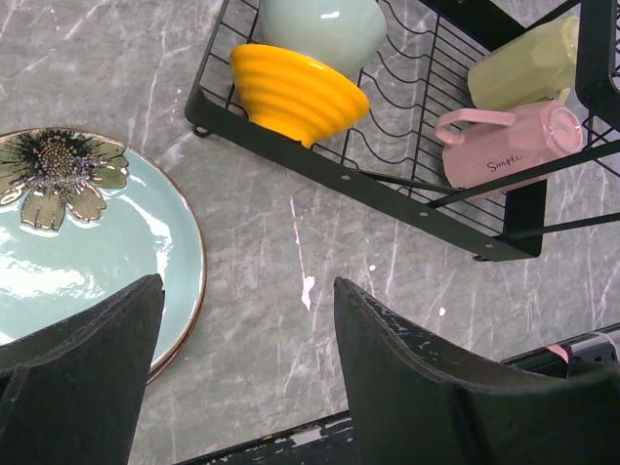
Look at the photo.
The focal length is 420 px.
Input: If a tool sits on the left side of the pink mug in the camera's view and pushes it sideways, will the pink mug move away from the gripper?
Output: yes
Input: Would the pink mug sit on the left once the photo is rotated through 180 degrees?
Output: yes
Input: To get the teal plate located at (24, 236) more centred, should the arm rotate the camera a bit right?
Output: no
Input: If the teal plate located at (24, 236) were shoved to the left across the picture, would it head toward the middle or the edge?
Output: the edge
